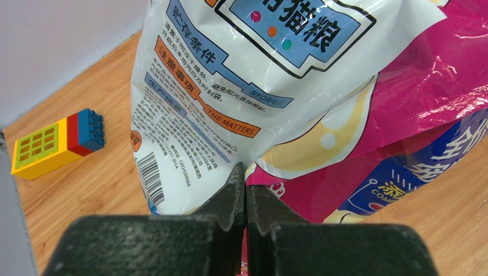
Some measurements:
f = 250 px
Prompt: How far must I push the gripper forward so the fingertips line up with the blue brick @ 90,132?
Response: 6.7 in

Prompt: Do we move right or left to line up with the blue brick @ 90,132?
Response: Left

